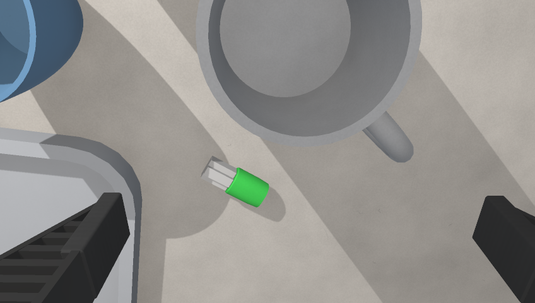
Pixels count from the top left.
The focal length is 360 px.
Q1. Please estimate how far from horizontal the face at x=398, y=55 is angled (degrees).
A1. about 90 deg

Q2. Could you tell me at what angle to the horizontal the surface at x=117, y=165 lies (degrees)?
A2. about 89 deg

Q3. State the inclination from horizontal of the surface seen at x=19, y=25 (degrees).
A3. about 0 deg

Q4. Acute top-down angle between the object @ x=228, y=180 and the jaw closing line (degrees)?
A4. about 32 deg

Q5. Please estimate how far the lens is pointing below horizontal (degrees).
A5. about 69 deg

